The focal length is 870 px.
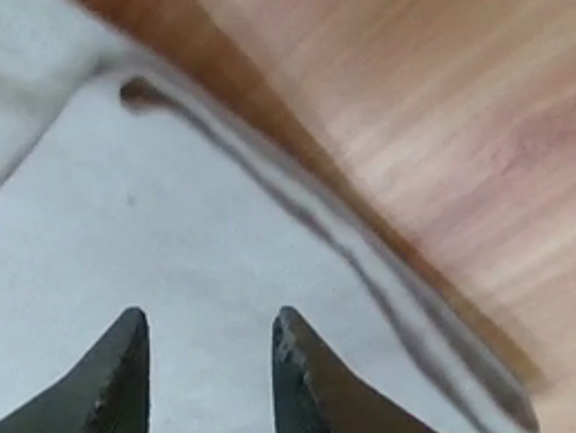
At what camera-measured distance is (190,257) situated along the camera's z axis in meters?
0.20

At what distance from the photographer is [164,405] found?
23.3 cm

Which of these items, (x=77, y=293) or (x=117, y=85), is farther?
(x=77, y=293)

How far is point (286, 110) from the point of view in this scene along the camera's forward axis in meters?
0.18

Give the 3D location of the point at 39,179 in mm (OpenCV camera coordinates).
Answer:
(-59, -9, 203)

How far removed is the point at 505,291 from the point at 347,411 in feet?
0.31

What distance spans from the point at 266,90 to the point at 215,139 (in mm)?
15

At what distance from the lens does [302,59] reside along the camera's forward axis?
0.553ft

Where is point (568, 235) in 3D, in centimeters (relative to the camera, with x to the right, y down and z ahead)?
(5.5, 0.4, 17.4)

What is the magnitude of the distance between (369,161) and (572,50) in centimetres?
4.4

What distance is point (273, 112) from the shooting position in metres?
0.18

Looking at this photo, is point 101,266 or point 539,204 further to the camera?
point 101,266

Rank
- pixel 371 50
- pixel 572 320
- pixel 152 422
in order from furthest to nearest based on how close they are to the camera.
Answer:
pixel 152 422
pixel 572 320
pixel 371 50

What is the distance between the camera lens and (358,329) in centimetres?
19.4

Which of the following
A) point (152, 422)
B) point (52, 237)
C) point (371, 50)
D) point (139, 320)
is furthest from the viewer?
point (152, 422)

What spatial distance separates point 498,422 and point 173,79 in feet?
0.33

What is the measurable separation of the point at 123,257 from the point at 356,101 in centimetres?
7.3

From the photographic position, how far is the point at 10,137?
19.8 centimetres

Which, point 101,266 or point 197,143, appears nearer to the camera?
point 197,143

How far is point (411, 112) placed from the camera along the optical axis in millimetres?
169

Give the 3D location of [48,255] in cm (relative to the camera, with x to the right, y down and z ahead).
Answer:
(-6.1, 1.0, 21.5)

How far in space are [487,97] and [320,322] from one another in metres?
0.07

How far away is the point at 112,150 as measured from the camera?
7.37 inches
